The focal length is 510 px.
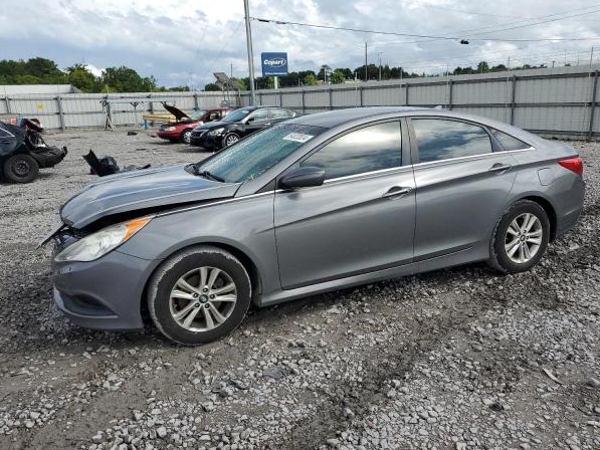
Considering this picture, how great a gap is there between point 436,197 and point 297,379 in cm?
191

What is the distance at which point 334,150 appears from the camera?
3986mm

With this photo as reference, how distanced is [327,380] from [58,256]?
200cm

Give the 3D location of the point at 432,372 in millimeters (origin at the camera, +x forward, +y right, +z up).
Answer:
(3259, 841, -934)

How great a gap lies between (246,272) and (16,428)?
5.35 feet

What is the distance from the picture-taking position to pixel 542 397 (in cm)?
297

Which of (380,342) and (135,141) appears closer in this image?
(380,342)

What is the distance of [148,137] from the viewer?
88.1 ft

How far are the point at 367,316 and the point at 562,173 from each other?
7.94 ft

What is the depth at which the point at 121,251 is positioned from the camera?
3.33 meters

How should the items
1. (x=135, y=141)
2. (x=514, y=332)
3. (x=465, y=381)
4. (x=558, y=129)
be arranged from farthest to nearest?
(x=135, y=141) → (x=558, y=129) → (x=514, y=332) → (x=465, y=381)

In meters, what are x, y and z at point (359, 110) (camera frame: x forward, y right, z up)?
(4.46, 0.51, 0.99)

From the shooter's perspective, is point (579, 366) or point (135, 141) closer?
point (579, 366)

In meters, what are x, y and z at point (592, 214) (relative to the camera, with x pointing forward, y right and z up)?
(6.84, 3.88, 0.14)

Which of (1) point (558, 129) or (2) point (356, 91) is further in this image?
(2) point (356, 91)

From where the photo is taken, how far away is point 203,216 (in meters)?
3.49

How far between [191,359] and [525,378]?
2.14 m

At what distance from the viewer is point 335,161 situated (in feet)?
13.0

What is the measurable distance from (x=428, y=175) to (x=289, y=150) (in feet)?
3.79

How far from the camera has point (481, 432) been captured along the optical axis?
2.67 meters

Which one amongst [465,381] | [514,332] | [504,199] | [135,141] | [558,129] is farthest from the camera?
[135,141]

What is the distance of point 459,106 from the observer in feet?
69.0

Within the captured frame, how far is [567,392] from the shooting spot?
9.88 feet
